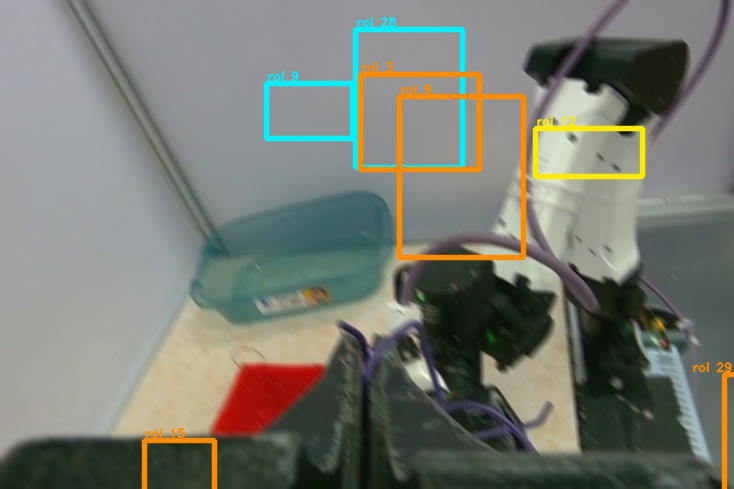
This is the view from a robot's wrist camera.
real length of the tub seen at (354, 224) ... 38 centimeters
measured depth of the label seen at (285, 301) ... 87 centimeters
